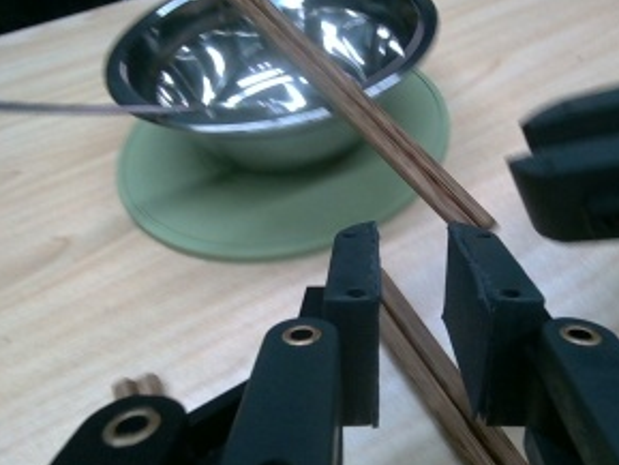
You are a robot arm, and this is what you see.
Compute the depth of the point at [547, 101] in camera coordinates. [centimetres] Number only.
21.9
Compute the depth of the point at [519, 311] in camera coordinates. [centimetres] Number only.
6.2
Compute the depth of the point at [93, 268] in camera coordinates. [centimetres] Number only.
19.8
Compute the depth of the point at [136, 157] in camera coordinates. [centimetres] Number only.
23.5
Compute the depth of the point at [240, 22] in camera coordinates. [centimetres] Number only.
24.2
